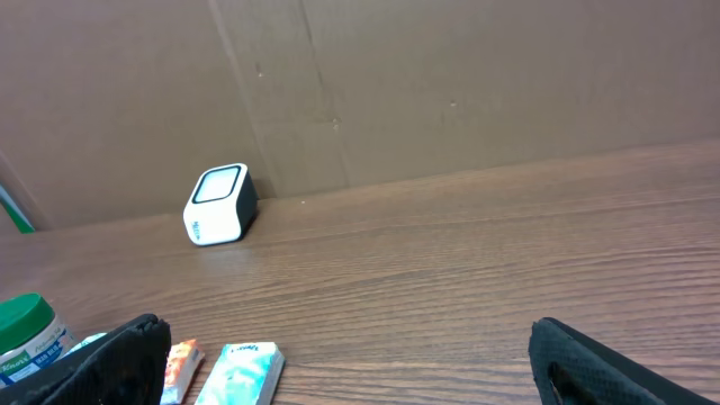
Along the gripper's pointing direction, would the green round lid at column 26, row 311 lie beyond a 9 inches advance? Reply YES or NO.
NO
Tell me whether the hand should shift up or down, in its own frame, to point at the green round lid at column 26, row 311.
down
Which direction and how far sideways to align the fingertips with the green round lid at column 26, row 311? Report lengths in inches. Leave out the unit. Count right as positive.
-11.1
